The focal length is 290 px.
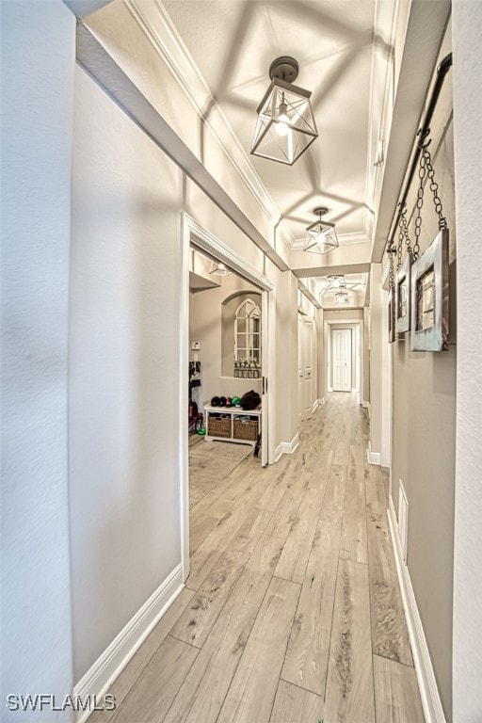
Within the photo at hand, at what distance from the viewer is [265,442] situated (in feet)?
11.5

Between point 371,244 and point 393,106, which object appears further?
point 371,244

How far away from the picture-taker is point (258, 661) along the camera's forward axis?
126cm

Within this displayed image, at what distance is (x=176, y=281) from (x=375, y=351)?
291 cm

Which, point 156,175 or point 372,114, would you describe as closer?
point 156,175

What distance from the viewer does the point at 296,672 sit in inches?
48.1

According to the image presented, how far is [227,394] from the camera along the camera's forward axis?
505 cm

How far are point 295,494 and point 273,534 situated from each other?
67 centimetres

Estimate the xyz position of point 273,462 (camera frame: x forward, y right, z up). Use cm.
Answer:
(355, 39, -122)

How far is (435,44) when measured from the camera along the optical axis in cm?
100

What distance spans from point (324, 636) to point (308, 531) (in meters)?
0.84

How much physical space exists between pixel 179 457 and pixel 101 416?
2.08 ft

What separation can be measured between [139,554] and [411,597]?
131 cm

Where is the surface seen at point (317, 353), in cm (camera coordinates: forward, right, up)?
(725, 189, 20)

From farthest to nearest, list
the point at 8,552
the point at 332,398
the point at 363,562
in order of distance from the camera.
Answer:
the point at 332,398
the point at 363,562
the point at 8,552

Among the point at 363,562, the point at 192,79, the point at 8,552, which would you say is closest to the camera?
the point at 8,552

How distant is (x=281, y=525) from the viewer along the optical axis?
228 centimetres

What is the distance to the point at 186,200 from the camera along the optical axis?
171 centimetres

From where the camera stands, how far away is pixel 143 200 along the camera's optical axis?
1.34 m

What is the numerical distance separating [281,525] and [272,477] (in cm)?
88

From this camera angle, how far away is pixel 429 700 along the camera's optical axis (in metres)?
1.05

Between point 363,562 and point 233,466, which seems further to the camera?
point 233,466

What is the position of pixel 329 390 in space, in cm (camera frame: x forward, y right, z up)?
(1009, 305, -98)
